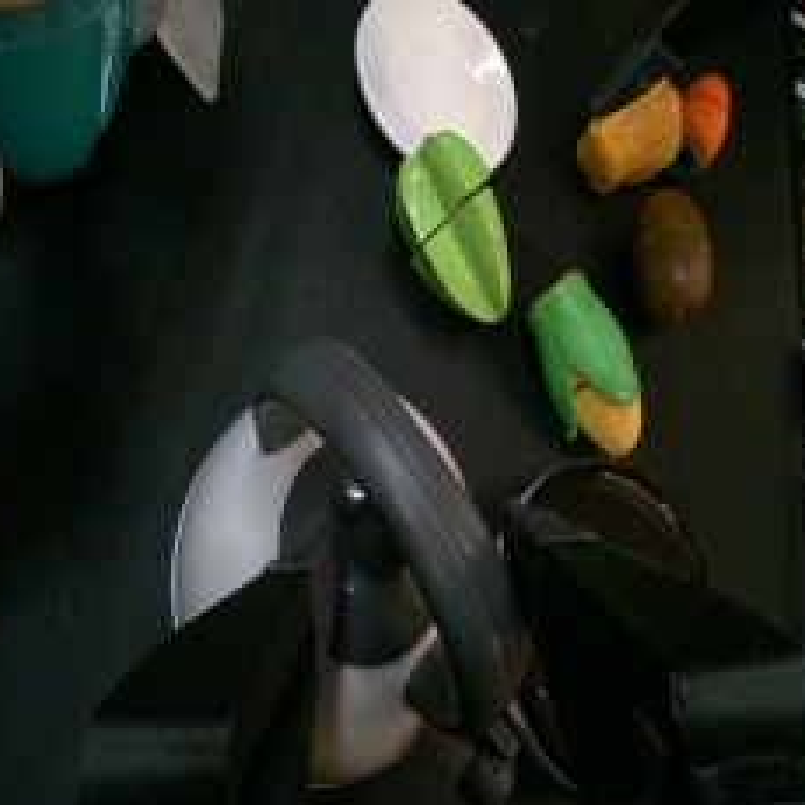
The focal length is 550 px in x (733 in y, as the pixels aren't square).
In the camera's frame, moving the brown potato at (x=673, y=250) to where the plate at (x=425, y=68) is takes 0.14 m to the left, 0.09 m up and 0.01 m forward.
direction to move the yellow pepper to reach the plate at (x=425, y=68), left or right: left
